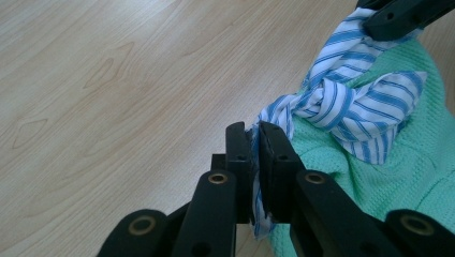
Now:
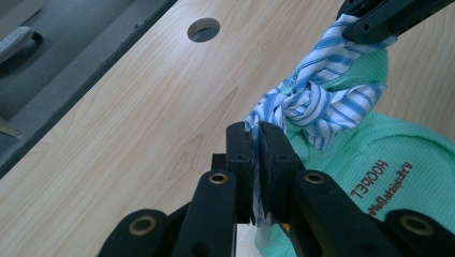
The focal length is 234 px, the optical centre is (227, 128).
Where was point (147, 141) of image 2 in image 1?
[62, 45]
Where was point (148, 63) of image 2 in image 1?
out of view
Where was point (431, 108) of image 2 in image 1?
hidden
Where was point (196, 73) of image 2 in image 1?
out of view
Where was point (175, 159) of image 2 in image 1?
[96, 65]
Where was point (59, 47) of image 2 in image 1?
out of view
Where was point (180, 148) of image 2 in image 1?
[104, 54]
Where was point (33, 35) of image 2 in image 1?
out of view
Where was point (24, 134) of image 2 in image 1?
out of view
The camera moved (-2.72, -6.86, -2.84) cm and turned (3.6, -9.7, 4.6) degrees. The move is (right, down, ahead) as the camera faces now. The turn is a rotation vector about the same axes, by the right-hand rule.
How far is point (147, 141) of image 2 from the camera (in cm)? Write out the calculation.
Match in image 1: (62, 45)
Lens distortion: small
Without the rotation = (62, 45) rotated by (-3.6, 9.7, -4.6) degrees = (113, 79)
Disparity in y = 79 - 141 = -62 px
Pixels from centre = 79 - 128 = -49 px
Depth = (focal length * move down - pixels from centre * move ahead) / disparity = (234 * (-6.86) - (-49) * (-2.84)) / (-62) = (-1605.24 - 139.16) / (-62) = -1744.4 / (-62) = 28.1 cm
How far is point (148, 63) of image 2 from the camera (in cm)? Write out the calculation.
Match in image 1: out of view, so can't triangulate
Estimated depth ≈ 32.8 cm
